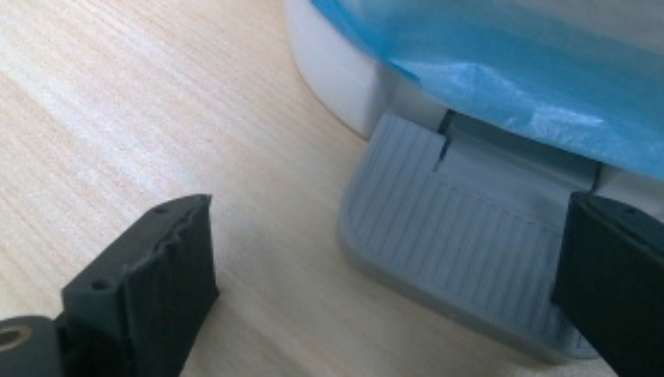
the surface at (297, 168) z distance from camera	126 mm
the ribbed grey pedal @ (469, 247) z distance from camera	91 mm
the surface at (94, 253) z distance from camera	107 mm
the surface at (218, 125) z distance from camera	130 mm
the surface at (238, 271) z distance from camera	110 mm
the surface at (360, 240) z distance from camera	90 mm
the surface at (564, 308) z-depth	86 mm
